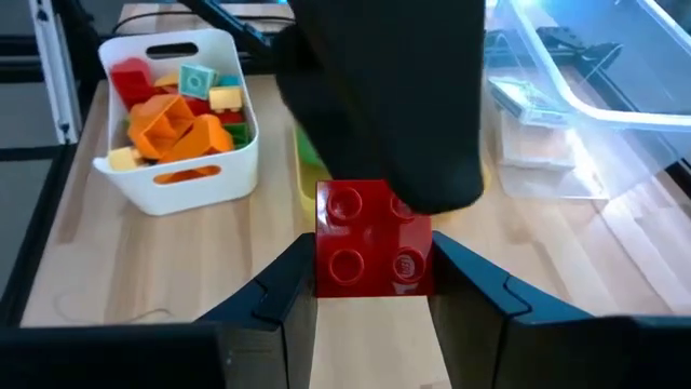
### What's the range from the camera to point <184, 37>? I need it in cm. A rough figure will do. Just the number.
40

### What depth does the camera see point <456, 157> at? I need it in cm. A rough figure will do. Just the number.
6

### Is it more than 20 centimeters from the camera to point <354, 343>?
Yes

